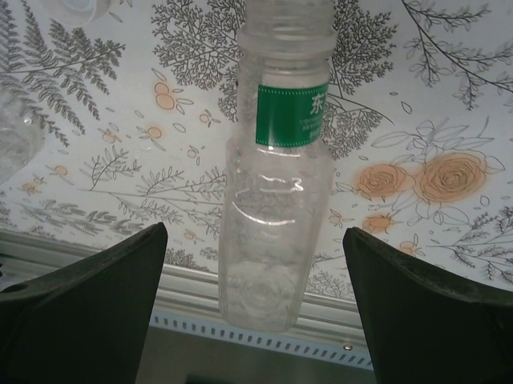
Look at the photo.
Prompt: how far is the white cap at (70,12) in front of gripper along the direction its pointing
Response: 3 inches

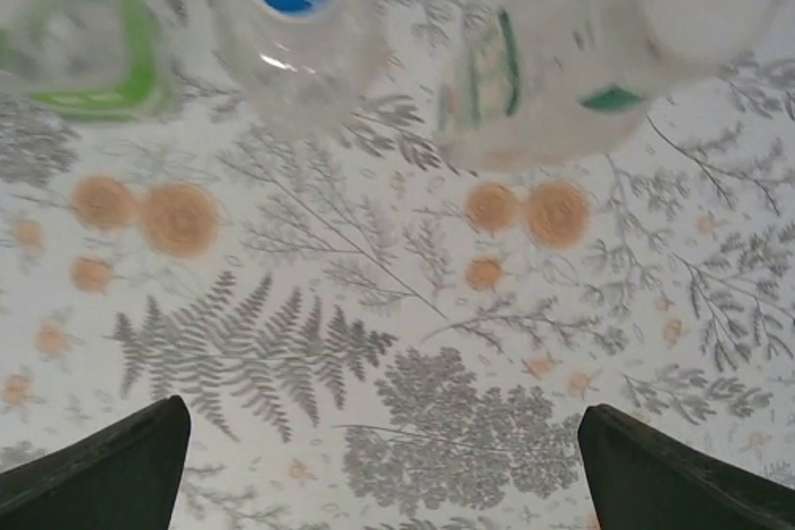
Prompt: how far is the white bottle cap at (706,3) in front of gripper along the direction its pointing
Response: 3 inches

